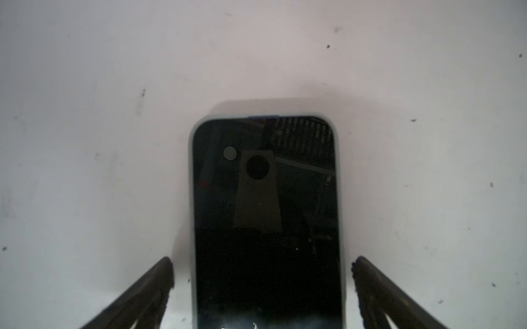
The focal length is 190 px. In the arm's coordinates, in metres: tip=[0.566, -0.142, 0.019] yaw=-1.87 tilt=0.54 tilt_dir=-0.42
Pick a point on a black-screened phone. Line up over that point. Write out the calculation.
Black-screened phone: at (265, 213)
Spot straight below the gripper: (260, 267)
Offset right in the image ~ 0.001 m
Offset up in the image ~ 0.027 m
Image right, in the arm's axes = (cos(yaw), sin(yaw)) = (cos(-1.87), sin(-1.87)) = (-0.295, -0.956)
Image up, in the arm's axes = (-sin(yaw), cos(yaw)) = (0.956, -0.295)
Move = offset right * image right + offset up * image up = 0.001 * (-0.295, -0.956) + 0.027 * (0.956, -0.295) = (0.026, -0.009) m
Target = tip + move = (0.566, -0.142) + (0.026, -0.009) = (0.592, -0.151) m
Length of the move = sqrt(0.026**2 + (-0.009)**2) = 0.028 m
Already lined up (within 0.02 m)? 0.028 >= 0.02, so no
